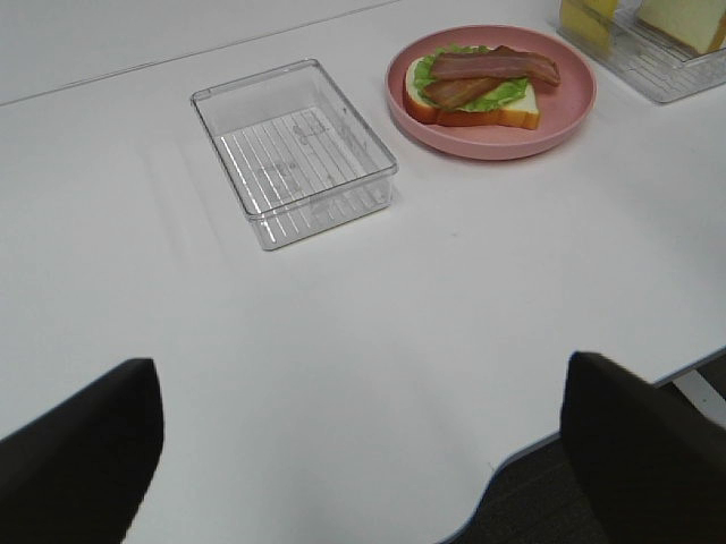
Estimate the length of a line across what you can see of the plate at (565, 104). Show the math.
Physical span ≈ 20.5 cm
Opposite edges: (387, 92), (596, 92)
Apparent span = 596 − 387 = 209 px
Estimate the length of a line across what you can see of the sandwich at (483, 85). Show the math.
Physical span ≈ 13.1 cm
Opposite edges: (403, 82), (534, 88)
Apparent span = √((534 − 403)² + (88 − 82)²) = 131 px
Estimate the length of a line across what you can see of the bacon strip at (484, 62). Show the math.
Physical span ≈ 12.5 cm
Opposite edges: (435, 60), (556, 67)
Apparent span = √((556 − 435)² + (67 − 60)²) = 121 px
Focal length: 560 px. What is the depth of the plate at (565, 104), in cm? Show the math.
Depth = focal length × physical span / apparent span = 560 × 20.5 / 209 = 54.9 cm
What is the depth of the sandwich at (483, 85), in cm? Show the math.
Depth = focal length × physical span / apparent span = 560 × 13.1 / 131 = 56.0 cm
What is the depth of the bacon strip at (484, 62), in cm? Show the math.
Depth = focal length × physical span / apparent span = 560 × 12.5 / 121 = 57.9 cm
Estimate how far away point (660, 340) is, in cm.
40.2
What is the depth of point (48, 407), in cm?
38.8
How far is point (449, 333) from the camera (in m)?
0.413
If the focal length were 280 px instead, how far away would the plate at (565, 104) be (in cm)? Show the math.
Depth = focal length × physical span / apparent span = 280 × 20.5 / 209 = 27.5 cm
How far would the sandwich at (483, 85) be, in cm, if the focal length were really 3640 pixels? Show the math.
Depth = focal length × physical span / apparent span = 3640 × 13.1 / 131 = 364.0 cm
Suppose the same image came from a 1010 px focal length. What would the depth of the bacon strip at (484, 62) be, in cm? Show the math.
Depth = focal length × physical span / apparent span = 1010 × 12.5 / 121 = 104.3 cm
